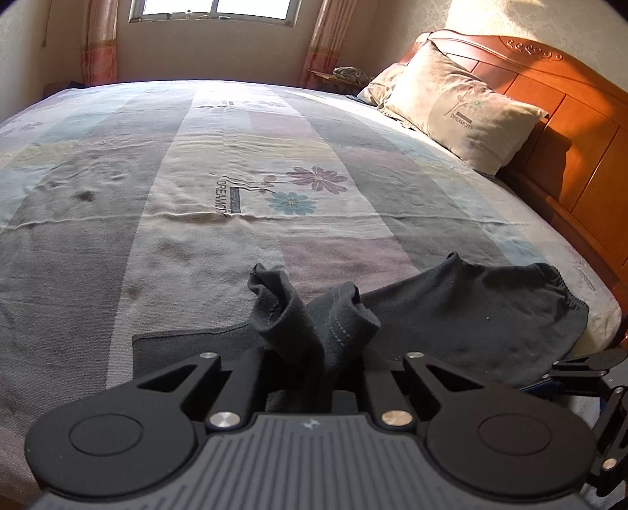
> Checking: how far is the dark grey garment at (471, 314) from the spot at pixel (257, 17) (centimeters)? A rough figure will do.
261 cm
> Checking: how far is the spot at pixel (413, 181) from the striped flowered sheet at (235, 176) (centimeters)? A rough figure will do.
38 cm
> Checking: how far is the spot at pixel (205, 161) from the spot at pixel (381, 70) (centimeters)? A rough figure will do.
214 cm
